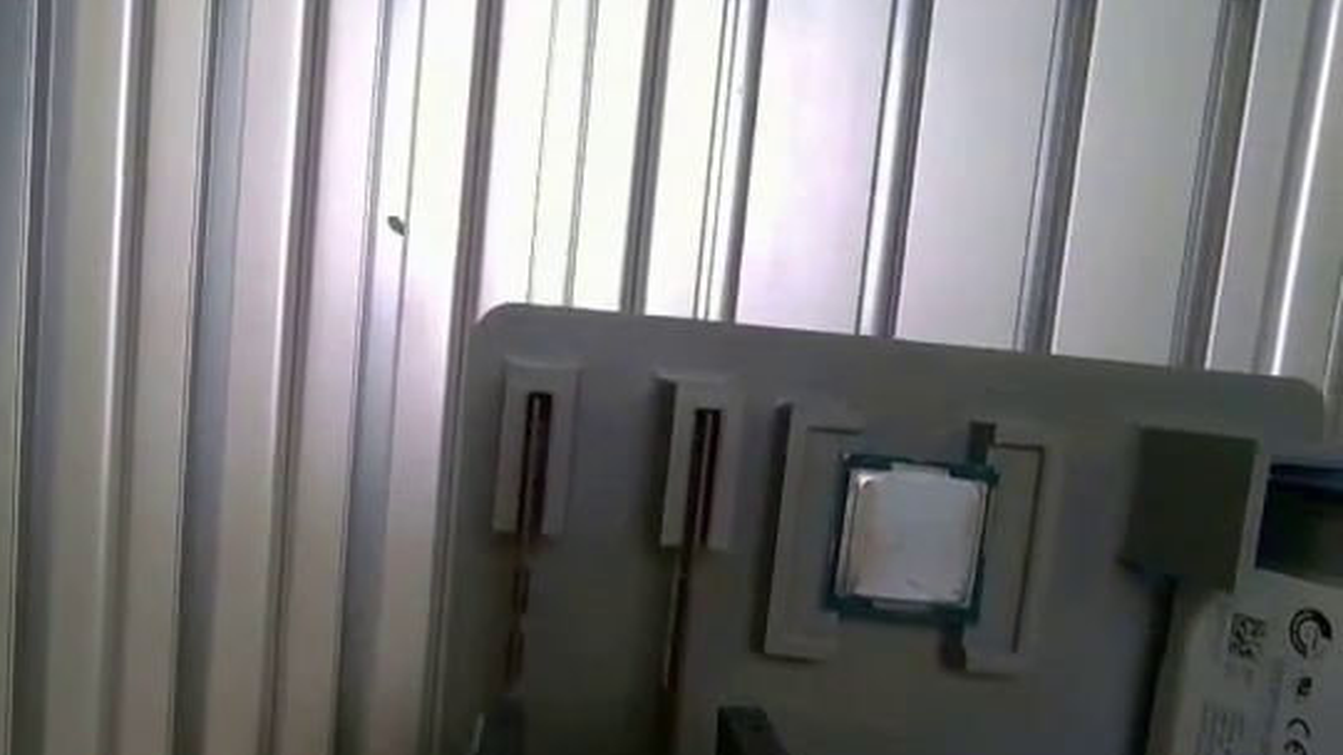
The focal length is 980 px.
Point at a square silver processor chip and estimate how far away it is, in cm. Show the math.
Position in the image: (909, 547)
Edge pixels: (905, 611), (919, 465)
Size in the image = √((919 - 905)² + (611 - 465)²) = 147 px
Actual size ≈ 3.4 cm
Distance from the camera = focal length × actual size / size in the image = 980 × 3.4 / 147 = 22.7 cm
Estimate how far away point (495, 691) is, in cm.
23.2
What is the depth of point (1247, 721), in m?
0.205
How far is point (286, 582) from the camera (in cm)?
23.8
